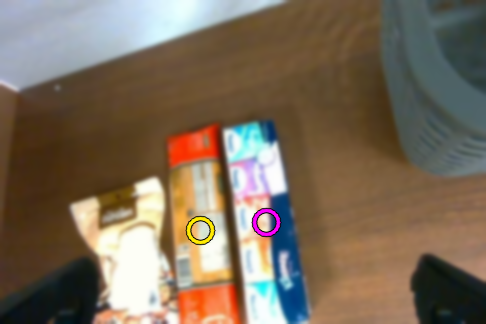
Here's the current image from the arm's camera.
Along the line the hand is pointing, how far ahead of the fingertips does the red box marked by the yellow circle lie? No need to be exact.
28 cm
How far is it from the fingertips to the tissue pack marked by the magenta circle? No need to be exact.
30 cm
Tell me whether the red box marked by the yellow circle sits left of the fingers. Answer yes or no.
Yes
